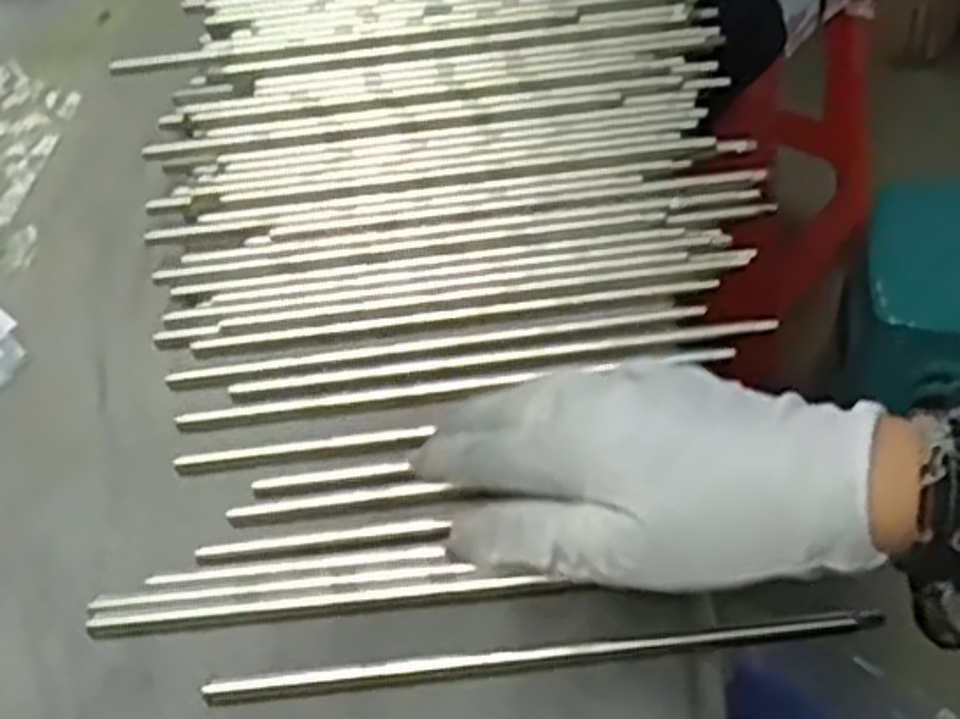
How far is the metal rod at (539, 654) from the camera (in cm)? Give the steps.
Edges: (199, 693), (882, 620)
Actual span ≈ 22.8 cm
Apparent span = √((882 − 199)² + (693 − 620)²) = 687 px
Focal length ≈ 1160 px
Distance from the camera = focal length × actual span / apparent span = 1160 × 22.8 / 687 = 38.5 cm
